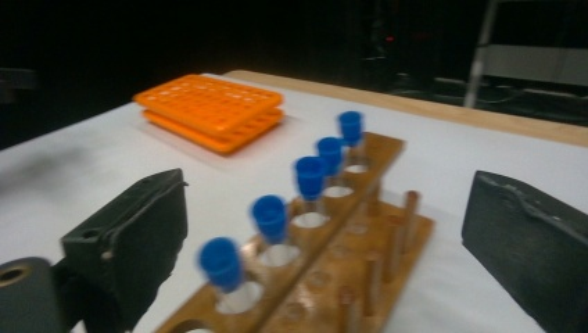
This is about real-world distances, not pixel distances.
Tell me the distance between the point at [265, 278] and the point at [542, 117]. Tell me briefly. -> That's roughly 1.910 m.
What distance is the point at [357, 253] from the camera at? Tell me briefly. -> Its depth is about 0.236 m.
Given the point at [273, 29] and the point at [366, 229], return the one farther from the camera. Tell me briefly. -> The more distant is the point at [273, 29].
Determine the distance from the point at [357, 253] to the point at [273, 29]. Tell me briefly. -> About 1.673 m apart.
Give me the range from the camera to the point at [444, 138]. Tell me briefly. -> About 0.384 m from the camera.
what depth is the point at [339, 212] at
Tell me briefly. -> Roughly 0.176 m.
